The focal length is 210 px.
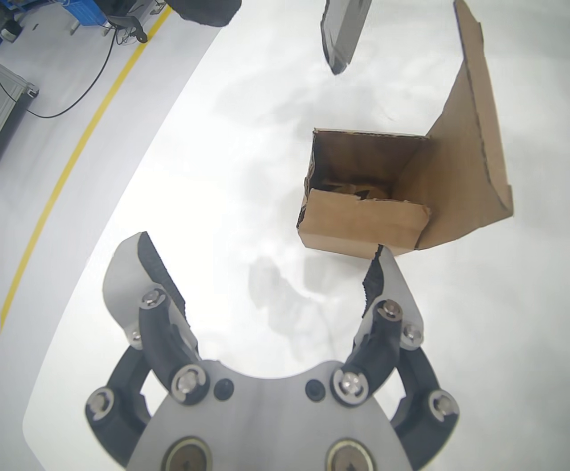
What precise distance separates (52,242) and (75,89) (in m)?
1.271

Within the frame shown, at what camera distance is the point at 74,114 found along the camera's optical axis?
1.512m

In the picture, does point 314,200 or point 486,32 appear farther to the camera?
point 486,32

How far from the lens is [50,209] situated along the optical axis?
4.561 feet

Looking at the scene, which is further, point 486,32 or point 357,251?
point 486,32

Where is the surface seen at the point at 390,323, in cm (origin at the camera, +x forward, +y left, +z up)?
(7.1, -4.0, -2.9)

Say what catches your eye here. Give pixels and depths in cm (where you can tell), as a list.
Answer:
- open cardboard box (361, 225)
- white table (214, 146): 28.7 cm

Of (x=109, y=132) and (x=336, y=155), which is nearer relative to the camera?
(x=336, y=155)

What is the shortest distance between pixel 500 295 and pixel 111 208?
155.7 cm

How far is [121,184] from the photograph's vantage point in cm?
121.7

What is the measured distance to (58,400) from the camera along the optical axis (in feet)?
0.907

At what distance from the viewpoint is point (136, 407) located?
0.065 m

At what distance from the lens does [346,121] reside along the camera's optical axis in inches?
9.79

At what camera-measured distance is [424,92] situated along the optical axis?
231 millimetres

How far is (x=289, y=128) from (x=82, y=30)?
3081 mm

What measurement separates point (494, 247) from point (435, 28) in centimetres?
27.7

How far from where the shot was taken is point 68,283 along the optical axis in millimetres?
1220

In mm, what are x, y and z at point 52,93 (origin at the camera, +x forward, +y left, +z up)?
(1704, 1971, 1291)
